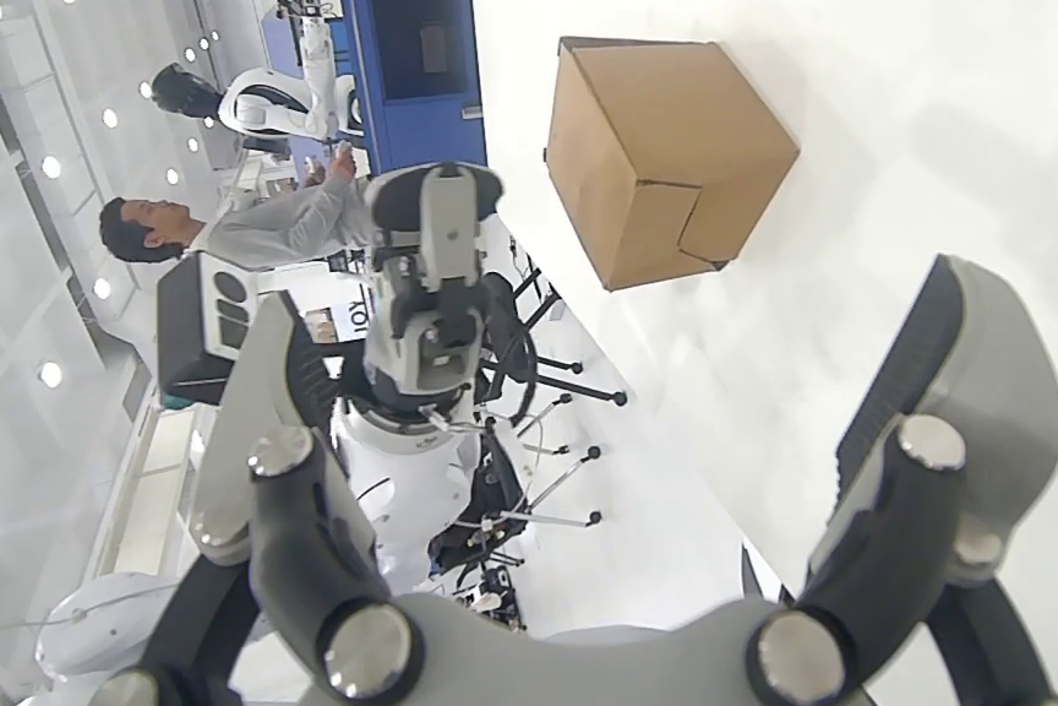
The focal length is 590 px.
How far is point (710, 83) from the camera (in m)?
0.275
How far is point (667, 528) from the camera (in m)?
2.058
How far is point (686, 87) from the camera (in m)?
0.272
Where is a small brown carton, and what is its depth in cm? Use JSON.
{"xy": [666, 158], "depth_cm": 24.6}
